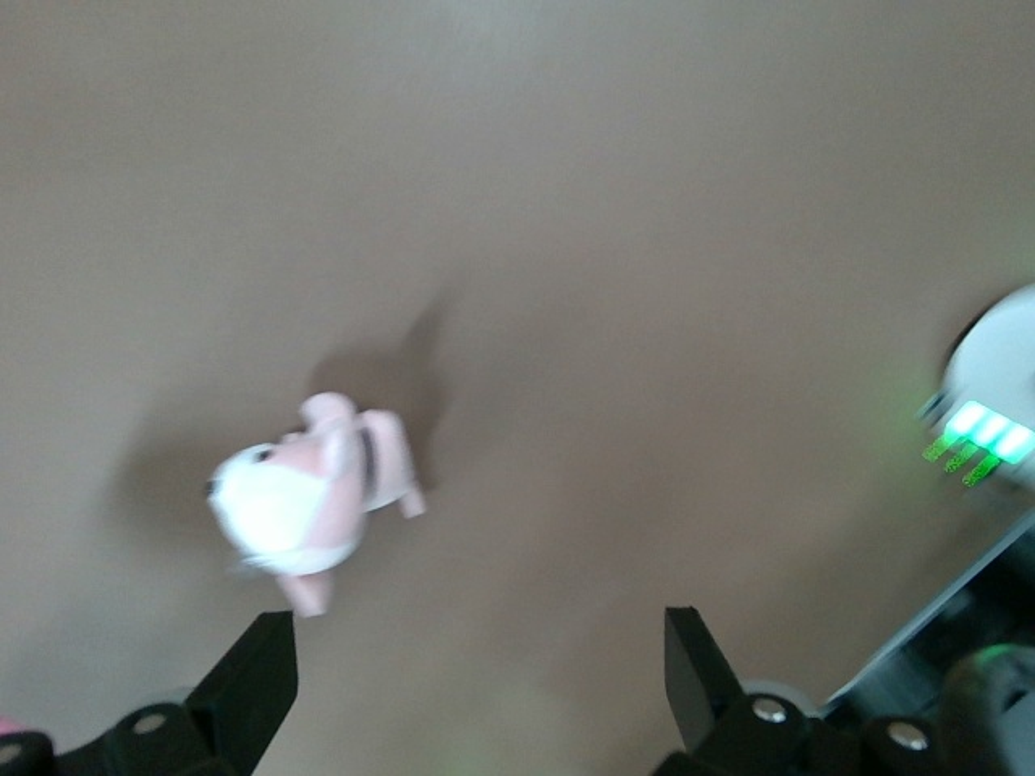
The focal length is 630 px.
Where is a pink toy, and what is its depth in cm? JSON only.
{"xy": [293, 500], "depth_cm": 45.1}
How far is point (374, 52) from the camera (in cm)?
48.7
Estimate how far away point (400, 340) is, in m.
0.576
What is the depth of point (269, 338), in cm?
56.6
